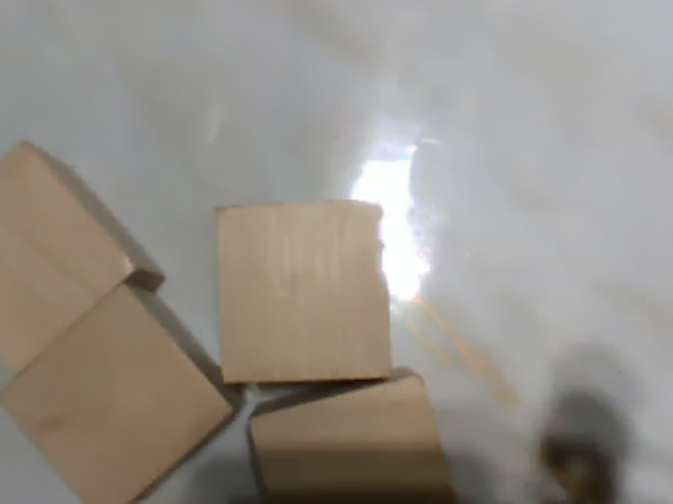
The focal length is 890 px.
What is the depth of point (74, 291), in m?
0.254
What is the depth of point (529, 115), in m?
0.294
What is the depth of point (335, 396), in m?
0.248
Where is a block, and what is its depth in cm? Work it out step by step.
Position in the image: (303, 311)
Edge pixels: (300, 205), (306, 380)
Size in the image = sqrt((306 - 300)^2 + (380 - 205)^2) = 175 px
Actual size ≈ 4.9 cm
Depth = focal length * actual size / size in the image = 890 * 4.9 / 175 = 24.9 cm
